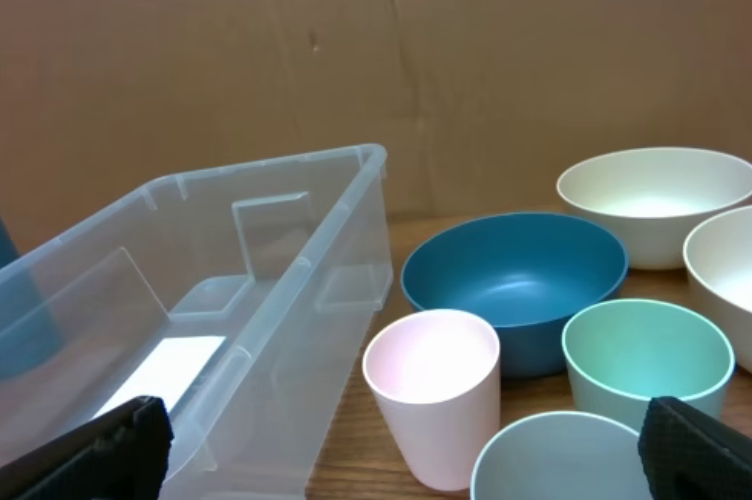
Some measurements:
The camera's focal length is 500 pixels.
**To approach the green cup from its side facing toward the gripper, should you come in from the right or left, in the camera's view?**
Left.

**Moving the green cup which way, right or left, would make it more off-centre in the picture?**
Right.

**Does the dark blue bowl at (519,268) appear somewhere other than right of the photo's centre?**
No.

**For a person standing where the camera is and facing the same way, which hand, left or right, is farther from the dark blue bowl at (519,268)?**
Left.

